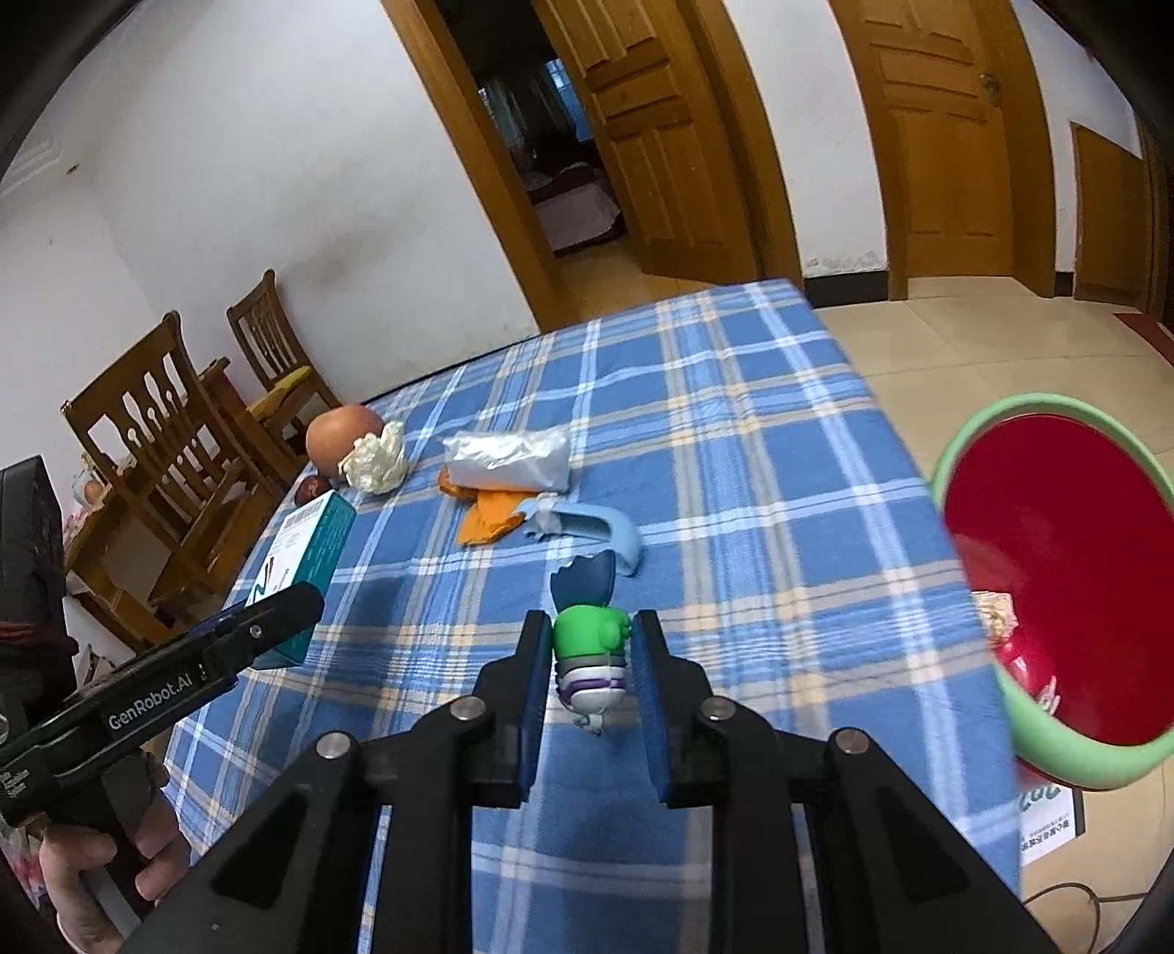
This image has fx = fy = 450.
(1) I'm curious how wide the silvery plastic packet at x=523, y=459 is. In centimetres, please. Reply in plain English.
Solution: Measured across, the silvery plastic packet at x=523, y=459 comes to 3.1 centimeters.
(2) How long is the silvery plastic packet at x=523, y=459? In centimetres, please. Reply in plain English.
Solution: The estimate for the length of the silvery plastic packet at x=523, y=459 is 6.8 centimeters.
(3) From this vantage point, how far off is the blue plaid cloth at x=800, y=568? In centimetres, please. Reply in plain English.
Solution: From where the picture was taken, the blue plaid cloth at x=800, y=568 is about 17.2 centimeters away.
